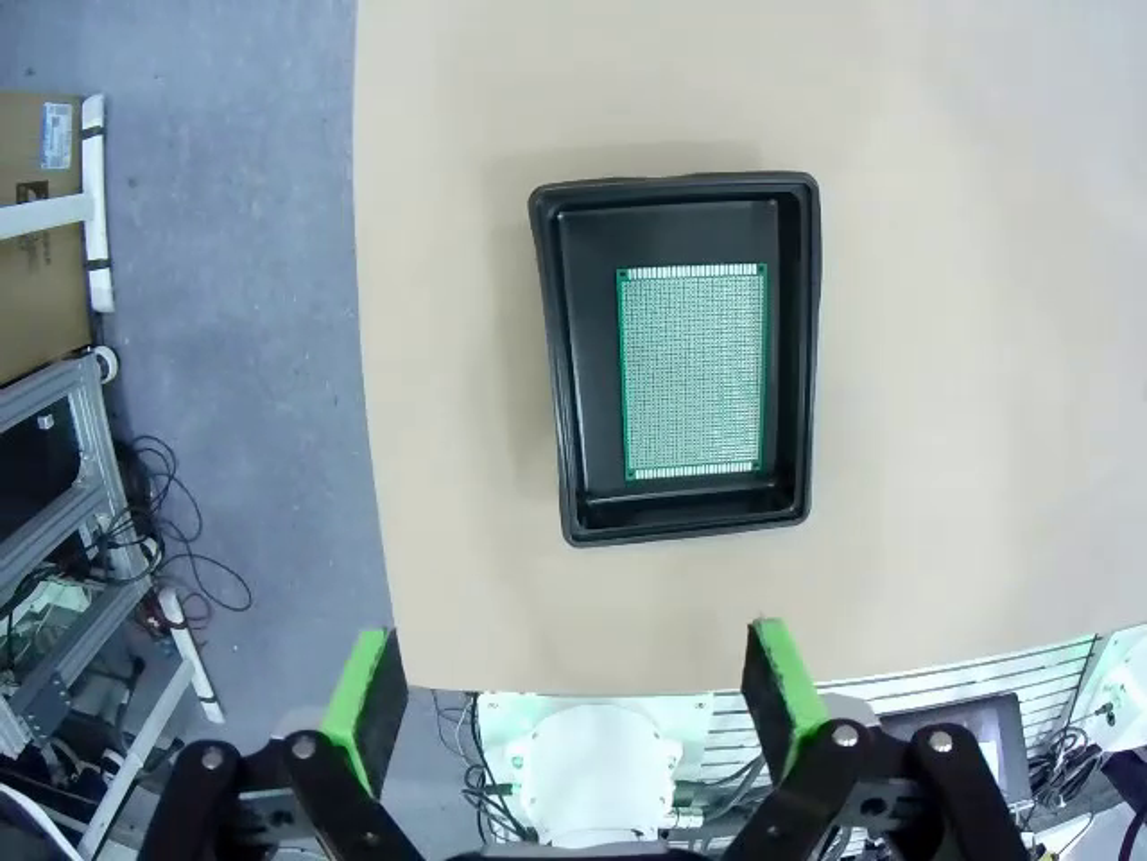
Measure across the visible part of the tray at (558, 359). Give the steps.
Real size ≈ 13.5 cm
Edges: (550, 368), (816, 341)
Size in pixels = √((816 - 550)² + (368 - 341)²) = 267 px
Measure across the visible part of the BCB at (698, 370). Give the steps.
Real size ≈ 8.1 cm
Edges: (620, 374), (765, 368)
Size in pixels = √((765 - 620)² + (374 - 368)²) = 145 px
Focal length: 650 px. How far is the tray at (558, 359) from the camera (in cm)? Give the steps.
Depth = focal length × real size / size in pixels = 650 × 13.5 / 267 = 32.9 cm
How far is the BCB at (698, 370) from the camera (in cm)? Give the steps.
Depth = focal length × real size / size in pixels = 650 × 8.1 / 145 = 36.3 cm
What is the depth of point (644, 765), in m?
0.571
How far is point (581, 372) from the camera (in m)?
0.344
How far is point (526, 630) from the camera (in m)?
0.416
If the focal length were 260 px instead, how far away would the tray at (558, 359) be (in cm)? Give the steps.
Depth = focal length × real size / size in pixels = 260 × 13.5 / 267 = 13.1 cm
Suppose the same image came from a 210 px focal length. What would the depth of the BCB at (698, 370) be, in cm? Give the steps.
Depth = focal length × real size / size in pixels = 210 × 8.1 / 145 = 11.7 cm
